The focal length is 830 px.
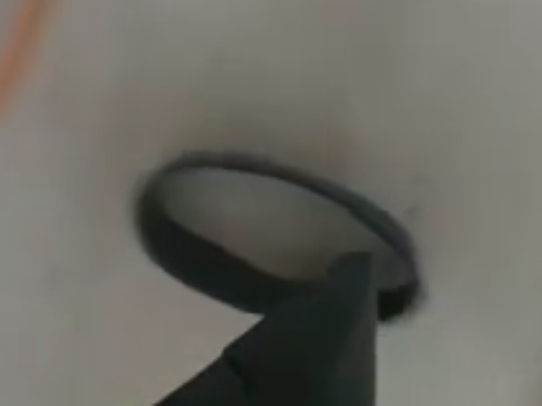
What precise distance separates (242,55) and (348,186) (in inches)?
1.28

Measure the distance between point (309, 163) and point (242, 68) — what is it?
22 mm

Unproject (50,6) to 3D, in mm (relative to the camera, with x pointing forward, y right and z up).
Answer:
(158, -40, 36)

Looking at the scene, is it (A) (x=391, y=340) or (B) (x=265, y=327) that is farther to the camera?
(A) (x=391, y=340)

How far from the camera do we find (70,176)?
0.166m

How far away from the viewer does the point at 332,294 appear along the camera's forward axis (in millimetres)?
91

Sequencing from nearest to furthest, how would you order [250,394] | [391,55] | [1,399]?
[250,394]
[391,55]
[1,399]

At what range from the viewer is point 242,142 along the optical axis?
6.40 inches

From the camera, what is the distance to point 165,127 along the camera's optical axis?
0.163 metres

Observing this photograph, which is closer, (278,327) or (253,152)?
(278,327)

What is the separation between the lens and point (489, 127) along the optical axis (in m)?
0.159

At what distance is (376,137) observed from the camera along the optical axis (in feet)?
0.528

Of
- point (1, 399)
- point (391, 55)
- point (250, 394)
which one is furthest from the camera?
point (1, 399)

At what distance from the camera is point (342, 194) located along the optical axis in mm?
163

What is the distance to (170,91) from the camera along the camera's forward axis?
0.161 meters

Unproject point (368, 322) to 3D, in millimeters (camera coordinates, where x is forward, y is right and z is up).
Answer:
(88, 11, -13)

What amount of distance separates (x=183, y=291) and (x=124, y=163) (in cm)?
2.8

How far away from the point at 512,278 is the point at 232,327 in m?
0.058

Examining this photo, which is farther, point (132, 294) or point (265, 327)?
point (132, 294)

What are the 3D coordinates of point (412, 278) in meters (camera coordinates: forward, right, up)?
(0.166, 0.029, -0.015)

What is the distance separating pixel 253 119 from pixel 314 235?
0.026m

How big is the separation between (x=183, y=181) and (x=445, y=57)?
0.056 metres

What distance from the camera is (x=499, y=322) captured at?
0.169m
